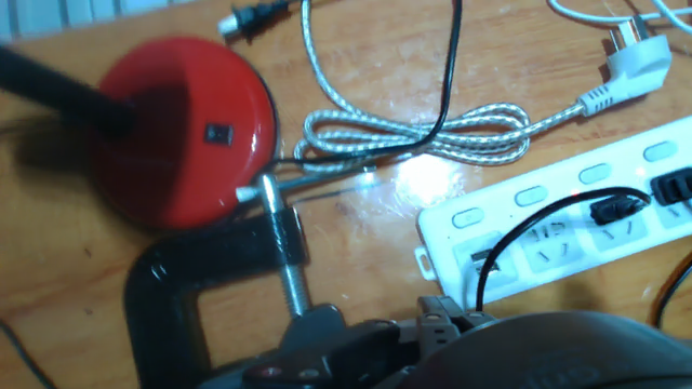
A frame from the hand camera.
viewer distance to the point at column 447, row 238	31.9 cm
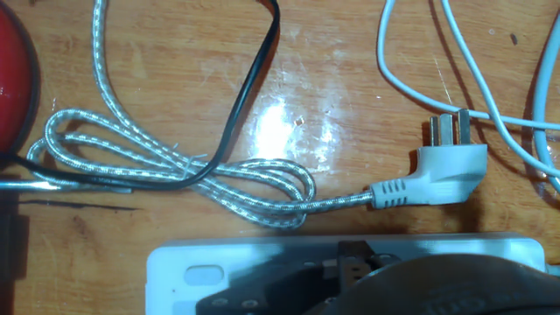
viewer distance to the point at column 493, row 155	24.6 cm
